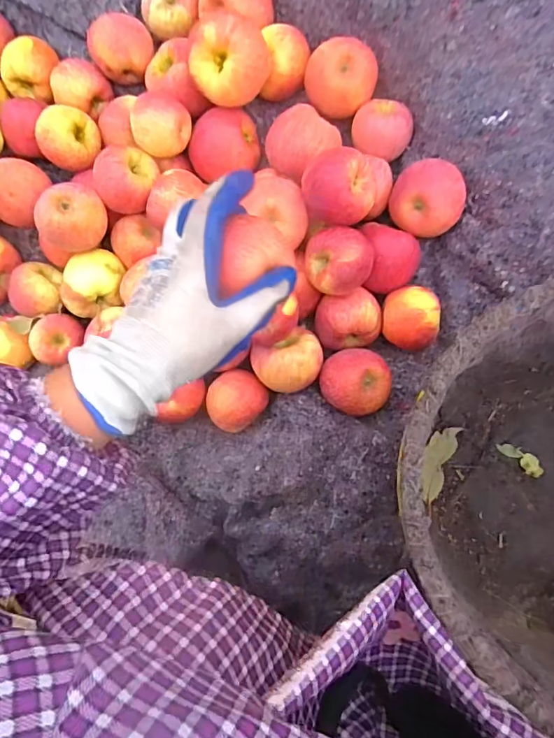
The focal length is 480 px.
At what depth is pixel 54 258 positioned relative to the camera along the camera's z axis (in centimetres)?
57.4

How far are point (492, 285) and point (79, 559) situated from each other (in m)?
0.48

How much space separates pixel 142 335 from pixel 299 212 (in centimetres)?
27.8

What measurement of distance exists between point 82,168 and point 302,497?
1.528 feet

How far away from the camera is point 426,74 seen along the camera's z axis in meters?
0.50

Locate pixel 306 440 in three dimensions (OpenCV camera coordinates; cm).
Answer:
(3.4, 8.1, 53.7)

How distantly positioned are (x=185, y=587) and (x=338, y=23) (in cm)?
58.9

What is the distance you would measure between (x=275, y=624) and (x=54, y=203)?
46.2 cm

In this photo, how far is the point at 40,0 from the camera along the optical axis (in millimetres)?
572

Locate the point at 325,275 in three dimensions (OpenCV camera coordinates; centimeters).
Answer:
(5.0, -9.6, 48.6)

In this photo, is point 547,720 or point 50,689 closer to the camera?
point 50,689

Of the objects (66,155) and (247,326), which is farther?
(66,155)

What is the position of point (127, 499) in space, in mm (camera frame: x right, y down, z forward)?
(-170, 148, 541)

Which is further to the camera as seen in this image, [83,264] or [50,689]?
[83,264]

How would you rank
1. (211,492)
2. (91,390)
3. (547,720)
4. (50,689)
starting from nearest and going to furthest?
(50,689)
(91,390)
(547,720)
(211,492)

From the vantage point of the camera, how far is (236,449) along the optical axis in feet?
1.82

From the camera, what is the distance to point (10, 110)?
566 millimetres

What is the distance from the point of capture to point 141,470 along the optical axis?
55.1 centimetres

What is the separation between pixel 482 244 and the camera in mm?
520

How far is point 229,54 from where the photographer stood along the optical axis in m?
0.48

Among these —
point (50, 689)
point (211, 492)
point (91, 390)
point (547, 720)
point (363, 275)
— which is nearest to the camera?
point (50, 689)

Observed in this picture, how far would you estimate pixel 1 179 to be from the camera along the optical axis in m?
0.54

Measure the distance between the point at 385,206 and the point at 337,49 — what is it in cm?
16.8
